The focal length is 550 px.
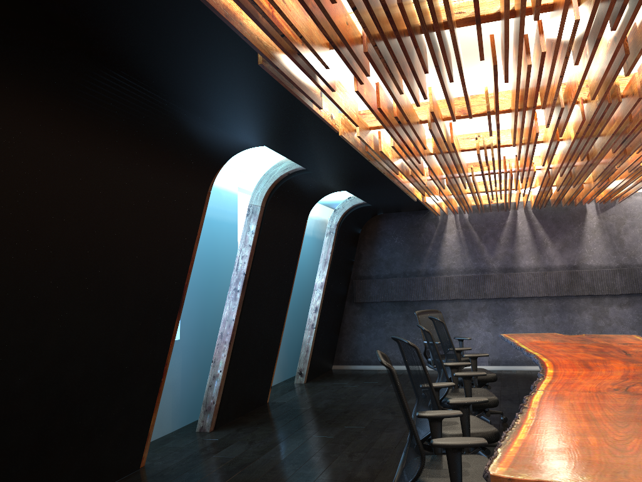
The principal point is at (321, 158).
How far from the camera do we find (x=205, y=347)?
7.55 m

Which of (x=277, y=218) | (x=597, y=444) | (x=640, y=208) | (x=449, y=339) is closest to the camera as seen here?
(x=597, y=444)

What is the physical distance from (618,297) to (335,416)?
588 centimetres

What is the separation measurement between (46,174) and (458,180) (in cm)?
545

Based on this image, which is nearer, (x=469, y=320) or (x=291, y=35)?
(x=291, y=35)

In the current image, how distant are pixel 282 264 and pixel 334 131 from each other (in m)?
3.27

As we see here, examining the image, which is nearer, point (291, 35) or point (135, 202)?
point (291, 35)

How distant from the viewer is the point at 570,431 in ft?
9.72

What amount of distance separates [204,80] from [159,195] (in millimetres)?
1547

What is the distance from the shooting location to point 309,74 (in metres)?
3.42

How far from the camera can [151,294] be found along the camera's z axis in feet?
16.4

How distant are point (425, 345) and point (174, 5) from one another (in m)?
6.67

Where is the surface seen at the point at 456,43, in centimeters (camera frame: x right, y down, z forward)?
(75, -64, 306)

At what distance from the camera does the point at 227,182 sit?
28.5 ft

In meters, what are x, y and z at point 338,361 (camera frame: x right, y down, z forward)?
(0.36, 4.09, 11.12)

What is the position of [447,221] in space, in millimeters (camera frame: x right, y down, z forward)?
(2543, 1269, 11014)

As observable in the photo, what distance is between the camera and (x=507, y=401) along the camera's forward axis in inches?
296

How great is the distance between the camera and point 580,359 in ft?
18.0

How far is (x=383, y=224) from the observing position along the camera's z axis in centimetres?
1141

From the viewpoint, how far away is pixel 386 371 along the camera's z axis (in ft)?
34.5

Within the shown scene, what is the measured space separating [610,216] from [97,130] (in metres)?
9.35

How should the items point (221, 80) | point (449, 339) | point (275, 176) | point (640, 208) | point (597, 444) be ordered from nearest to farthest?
point (597, 444) < point (221, 80) < point (449, 339) < point (275, 176) < point (640, 208)

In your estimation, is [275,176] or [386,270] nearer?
[275,176]
